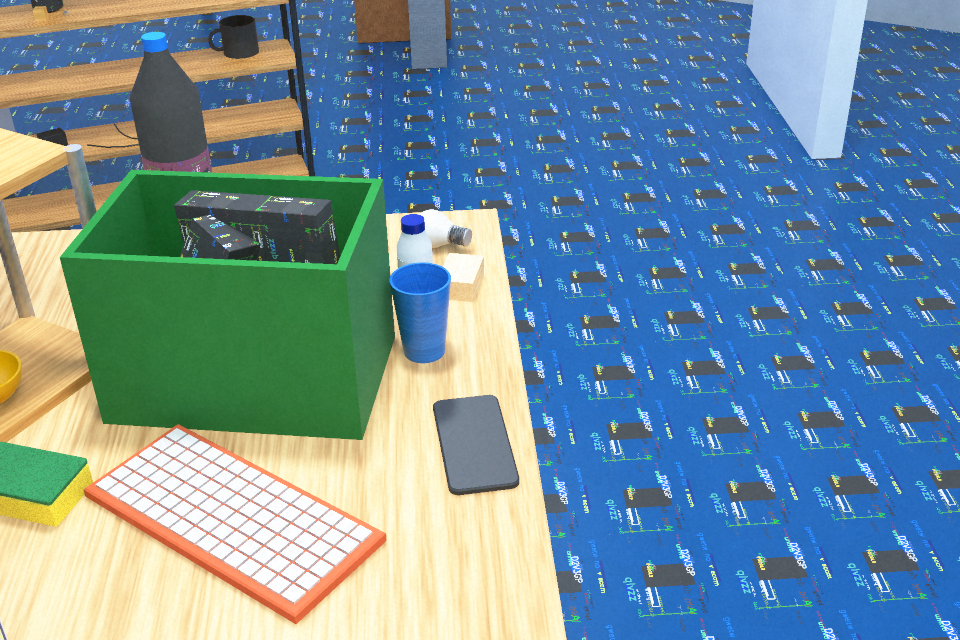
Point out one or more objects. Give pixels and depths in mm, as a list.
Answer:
- keyboard [237,521]: 1147 mm
- block [464,275]: 1500 mm

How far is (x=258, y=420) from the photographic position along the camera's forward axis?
1.275 m

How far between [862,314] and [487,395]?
148.2cm

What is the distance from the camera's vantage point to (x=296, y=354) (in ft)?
3.993

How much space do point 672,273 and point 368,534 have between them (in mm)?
1699

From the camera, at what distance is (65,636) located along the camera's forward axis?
1.051m

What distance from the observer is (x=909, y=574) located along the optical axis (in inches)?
74.99

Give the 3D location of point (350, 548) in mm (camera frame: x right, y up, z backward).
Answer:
(-125, -221, -1112)

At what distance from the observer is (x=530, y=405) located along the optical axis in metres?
2.298

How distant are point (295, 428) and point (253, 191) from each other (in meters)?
0.281

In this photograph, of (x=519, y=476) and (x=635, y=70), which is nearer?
(x=519, y=476)

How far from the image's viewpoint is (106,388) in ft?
4.186

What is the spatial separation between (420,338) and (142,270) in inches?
13.36

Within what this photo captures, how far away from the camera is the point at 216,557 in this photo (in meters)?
1.109

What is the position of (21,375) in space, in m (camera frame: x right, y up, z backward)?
(-0.542, -0.066, -1.362)

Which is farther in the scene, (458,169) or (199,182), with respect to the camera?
(458,169)

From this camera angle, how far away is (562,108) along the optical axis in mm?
3497

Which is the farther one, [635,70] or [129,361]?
[635,70]
